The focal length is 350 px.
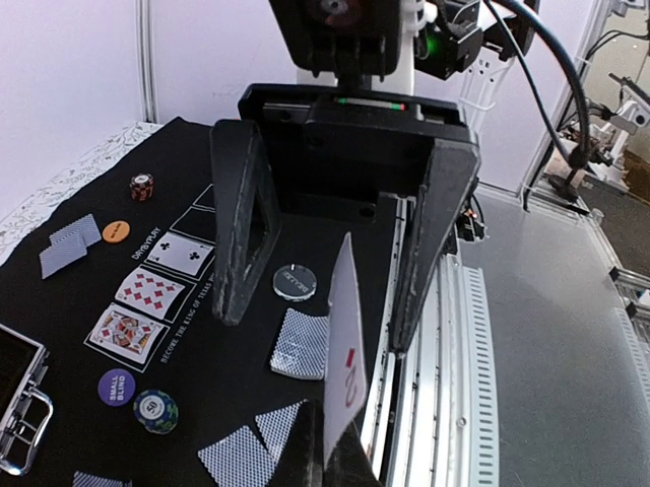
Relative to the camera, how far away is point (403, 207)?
661 millimetres

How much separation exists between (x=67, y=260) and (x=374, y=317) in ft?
1.508

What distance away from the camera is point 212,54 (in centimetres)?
73.8

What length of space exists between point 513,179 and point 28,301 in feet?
3.292

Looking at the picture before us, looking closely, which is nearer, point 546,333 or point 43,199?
point 546,333

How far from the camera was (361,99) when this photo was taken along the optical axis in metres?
0.139

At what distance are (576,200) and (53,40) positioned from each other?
1380mm

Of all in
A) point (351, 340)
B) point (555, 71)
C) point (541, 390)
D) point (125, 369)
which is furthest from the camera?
point (555, 71)

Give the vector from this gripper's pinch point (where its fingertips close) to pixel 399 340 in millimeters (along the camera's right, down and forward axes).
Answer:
(25, -18, 17)

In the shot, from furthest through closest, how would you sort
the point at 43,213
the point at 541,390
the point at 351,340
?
the point at 43,213 → the point at 541,390 → the point at 351,340

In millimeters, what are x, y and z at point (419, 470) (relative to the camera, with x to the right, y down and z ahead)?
(103, 243, 299)

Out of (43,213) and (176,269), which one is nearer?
(176,269)

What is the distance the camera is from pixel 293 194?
173 mm

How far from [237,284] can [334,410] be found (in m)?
0.065

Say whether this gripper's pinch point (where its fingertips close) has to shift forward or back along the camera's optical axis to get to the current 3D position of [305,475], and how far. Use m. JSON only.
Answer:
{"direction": "back", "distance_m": 0.036}

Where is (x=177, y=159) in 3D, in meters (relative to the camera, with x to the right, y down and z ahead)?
(-0.310, -0.170, 0.682)

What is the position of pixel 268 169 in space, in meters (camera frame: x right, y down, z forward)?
(-0.024, -0.030, 0.149)

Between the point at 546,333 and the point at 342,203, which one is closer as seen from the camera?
the point at 342,203

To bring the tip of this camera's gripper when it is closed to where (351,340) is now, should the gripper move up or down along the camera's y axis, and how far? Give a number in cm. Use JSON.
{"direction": "up", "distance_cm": 2.8}

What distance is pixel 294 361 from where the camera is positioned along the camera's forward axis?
1.236 feet

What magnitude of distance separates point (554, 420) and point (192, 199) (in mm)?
668

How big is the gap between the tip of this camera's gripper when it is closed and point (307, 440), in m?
0.025

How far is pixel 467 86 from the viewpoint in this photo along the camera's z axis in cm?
43.7

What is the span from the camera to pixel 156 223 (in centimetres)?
52.6

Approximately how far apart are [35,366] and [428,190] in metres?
0.432

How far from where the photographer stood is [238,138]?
0.421 feet

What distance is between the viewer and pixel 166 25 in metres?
0.703
